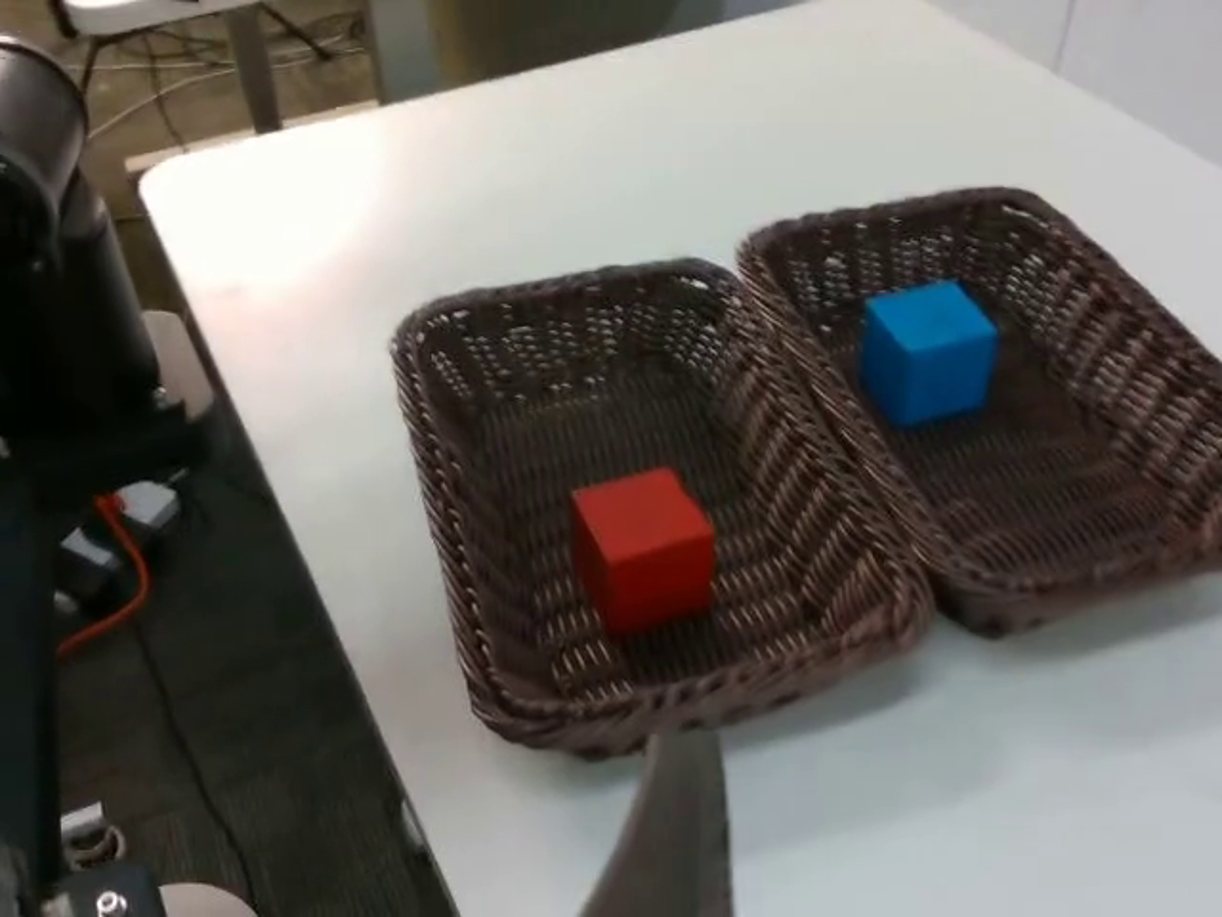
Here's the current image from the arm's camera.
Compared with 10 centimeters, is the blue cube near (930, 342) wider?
nope

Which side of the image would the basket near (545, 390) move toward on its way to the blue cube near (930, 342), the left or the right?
right

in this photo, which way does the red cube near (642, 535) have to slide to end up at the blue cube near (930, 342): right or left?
right

